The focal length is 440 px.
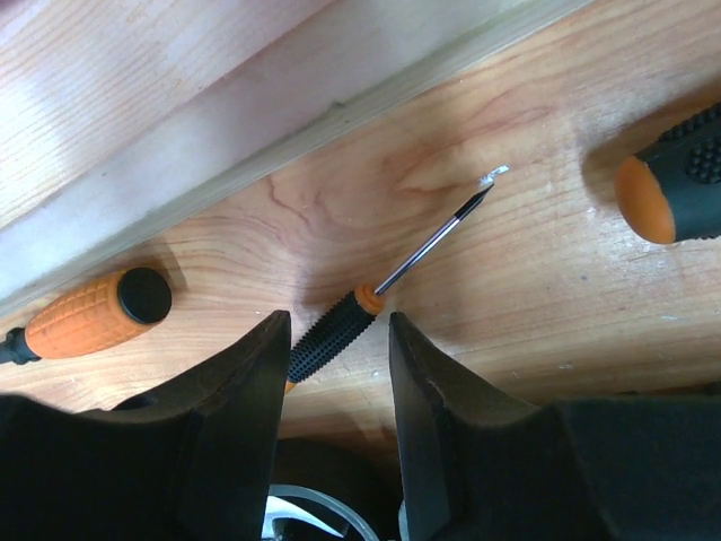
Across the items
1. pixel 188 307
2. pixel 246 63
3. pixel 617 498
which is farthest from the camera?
pixel 188 307

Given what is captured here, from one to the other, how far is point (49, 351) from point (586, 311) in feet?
0.641

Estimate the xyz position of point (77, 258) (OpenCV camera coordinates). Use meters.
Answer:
(-0.073, -0.003, 0.111)

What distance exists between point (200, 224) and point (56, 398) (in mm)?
133

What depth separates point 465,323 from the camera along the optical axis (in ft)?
0.476

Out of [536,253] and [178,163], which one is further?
[536,253]

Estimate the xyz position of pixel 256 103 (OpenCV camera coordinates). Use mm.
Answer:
(-20, -32, 84)

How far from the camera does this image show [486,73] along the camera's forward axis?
119 millimetres

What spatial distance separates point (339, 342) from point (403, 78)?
91 millimetres

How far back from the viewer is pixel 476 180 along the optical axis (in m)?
0.129

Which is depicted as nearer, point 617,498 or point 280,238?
point 617,498

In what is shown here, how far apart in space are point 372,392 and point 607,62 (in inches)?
4.96

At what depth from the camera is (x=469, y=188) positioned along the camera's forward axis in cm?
13.0

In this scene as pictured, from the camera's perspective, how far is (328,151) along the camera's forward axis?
13.7 cm

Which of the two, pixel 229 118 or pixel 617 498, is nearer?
pixel 617 498

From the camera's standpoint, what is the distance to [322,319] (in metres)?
0.152

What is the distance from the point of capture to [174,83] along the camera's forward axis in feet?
0.451

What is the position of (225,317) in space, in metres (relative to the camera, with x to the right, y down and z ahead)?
(-0.052, 0.018, 0.170)

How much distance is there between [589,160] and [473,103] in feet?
0.116

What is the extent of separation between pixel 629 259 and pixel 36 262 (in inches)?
6.40

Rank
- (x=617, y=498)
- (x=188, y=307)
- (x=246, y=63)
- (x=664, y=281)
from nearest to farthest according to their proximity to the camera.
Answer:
(x=617, y=498)
(x=246, y=63)
(x=664, y=281)
(x=188, y=307)

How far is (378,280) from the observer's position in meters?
0.148

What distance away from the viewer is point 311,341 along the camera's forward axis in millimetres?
151
